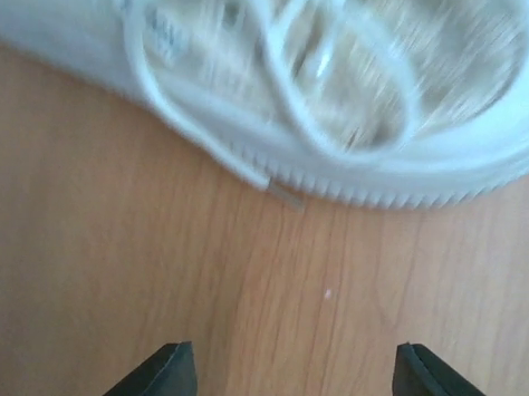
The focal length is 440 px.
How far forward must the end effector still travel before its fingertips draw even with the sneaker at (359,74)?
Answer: 7.1 centimeters ahead.
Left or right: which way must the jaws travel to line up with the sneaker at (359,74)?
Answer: The sneaker at (359,74)? right.
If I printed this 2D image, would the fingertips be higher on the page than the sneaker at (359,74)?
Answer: No.
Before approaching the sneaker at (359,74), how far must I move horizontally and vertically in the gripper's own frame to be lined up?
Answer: It's 2.0 centimeters to the right and 5.3 centimeters up.
